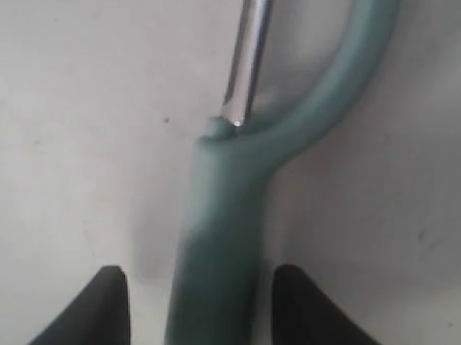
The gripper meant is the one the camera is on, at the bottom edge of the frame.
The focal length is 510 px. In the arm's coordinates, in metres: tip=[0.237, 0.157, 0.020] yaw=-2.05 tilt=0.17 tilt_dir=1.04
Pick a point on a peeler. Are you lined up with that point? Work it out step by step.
Peeler: at (221, 198)
Where the gripper would land: (200, 329)
Gap right in the image ≈ 0.004 m
Gap up in the image ≈ 0.032 m
Image right, in the arm's axes = (cos(yaw), sin(yaw)) = (cos(-2.05), sin(-2.05)) = (-0.461, -0.887)
Image up, in the arm's axes = (-sin(yaw), cos(yaw)) = (0.887, -0.461)
Move = gap right × image right + gap up × image up = 0.004 × (-0.461, -0.887) + 0.032 × (0.887, -0.461) = (0.027, -0.018) m
New position = tip + move = (0.237, 0.157) + (0.027, -0.018) = (0.264, 0.139) m
Length of the move = √(0.027² + (-0.018)²) = 0.032 m
Lined up (within 0.02 m)? 0.032 ≥ 0.02, so no
